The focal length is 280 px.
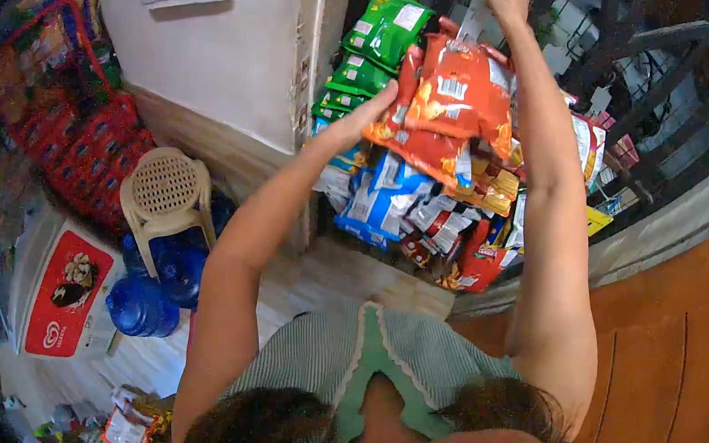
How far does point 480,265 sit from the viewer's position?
65.5cm

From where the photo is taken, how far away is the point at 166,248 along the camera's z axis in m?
0.80

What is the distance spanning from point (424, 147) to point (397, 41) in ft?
0.61

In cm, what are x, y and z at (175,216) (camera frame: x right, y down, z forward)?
(-57.3, -1.1, 73.9)

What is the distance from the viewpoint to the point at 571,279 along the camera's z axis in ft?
0.61

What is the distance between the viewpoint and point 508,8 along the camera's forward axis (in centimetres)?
21.7

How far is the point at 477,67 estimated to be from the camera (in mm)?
279

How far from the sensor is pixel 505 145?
292mm

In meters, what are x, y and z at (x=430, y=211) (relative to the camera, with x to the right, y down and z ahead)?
(0.177, -0.022, 0.626)

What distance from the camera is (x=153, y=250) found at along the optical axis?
0.77 meters

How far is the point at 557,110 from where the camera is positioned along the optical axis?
0.22m

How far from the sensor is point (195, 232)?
0.85 meters

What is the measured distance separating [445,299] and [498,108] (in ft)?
4.34

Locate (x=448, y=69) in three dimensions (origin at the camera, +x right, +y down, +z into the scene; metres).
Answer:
(0.110, -0.182, 0.277)
